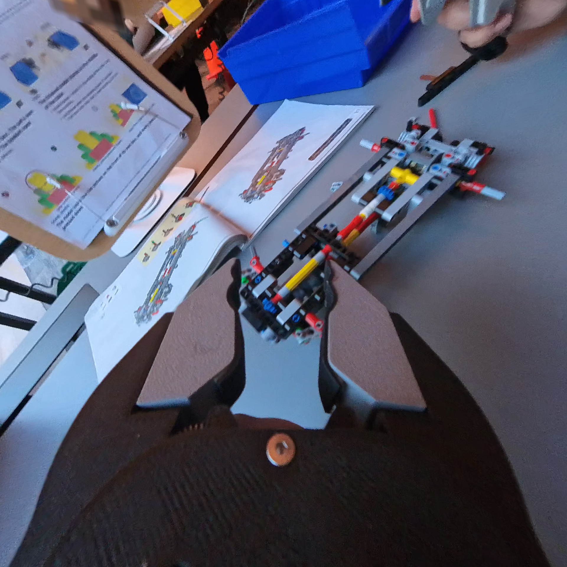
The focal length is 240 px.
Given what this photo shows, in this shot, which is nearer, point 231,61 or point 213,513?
point 213,513

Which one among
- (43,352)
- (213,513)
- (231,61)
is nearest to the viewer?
(213,513)

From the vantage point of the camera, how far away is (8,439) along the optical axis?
13.10 inches

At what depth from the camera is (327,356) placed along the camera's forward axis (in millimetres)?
75

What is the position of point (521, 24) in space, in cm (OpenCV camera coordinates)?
(23.8, -26.0, 23.9)

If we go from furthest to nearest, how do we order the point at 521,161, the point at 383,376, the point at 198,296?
the point at 521,161, the point at 198,296, the point at 383,376

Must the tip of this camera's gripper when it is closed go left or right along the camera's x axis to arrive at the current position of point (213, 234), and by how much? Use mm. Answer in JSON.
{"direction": "left", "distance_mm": 90}

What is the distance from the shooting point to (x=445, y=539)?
0.128 feet

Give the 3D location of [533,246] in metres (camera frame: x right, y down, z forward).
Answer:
(0.185, -0.027, 0.176)

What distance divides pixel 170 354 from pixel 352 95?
1.509 ft

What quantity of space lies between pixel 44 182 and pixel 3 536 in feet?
1.368

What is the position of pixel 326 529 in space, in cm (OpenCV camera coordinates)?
(0.7, 4.1, 4.0)

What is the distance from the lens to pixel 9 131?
1.013 ft

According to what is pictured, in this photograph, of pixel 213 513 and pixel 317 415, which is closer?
pixel 213 513

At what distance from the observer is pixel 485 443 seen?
0.179 ft

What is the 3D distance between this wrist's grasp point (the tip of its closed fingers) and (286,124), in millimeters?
364

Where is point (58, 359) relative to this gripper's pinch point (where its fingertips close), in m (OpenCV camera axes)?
(-0.360, 0.137, 0.229)

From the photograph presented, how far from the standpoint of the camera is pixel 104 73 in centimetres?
36.3

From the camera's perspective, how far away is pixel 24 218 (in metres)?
0.312

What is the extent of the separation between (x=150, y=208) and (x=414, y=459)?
1.829ft

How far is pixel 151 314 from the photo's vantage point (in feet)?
1.029

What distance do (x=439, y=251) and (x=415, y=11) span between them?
0.842ft

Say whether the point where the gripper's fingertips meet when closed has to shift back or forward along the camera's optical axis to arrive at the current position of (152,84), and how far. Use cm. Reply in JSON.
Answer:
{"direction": "forward", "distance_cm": 24.3}

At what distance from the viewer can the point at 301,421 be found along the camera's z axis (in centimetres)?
18.8

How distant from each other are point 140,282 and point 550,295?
0.446 m

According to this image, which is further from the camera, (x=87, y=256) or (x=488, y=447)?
(x=87, y=256)

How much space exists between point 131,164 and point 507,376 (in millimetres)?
501
